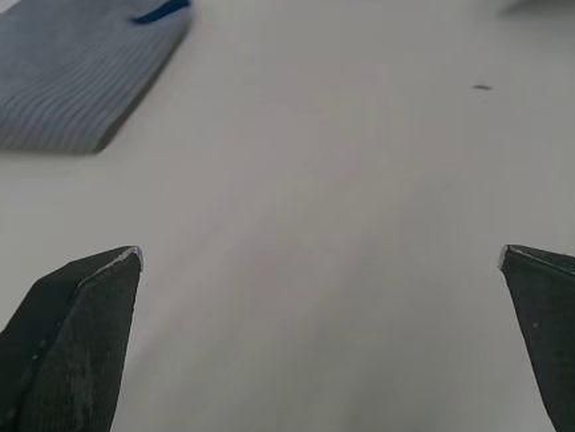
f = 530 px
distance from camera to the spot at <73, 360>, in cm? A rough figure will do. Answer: 7 centimetres
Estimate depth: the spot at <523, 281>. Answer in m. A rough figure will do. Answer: 0.09 metres
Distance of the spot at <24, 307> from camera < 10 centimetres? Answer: yes
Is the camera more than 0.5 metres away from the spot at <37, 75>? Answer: no
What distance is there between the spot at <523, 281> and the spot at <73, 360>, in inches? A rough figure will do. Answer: 3 inches
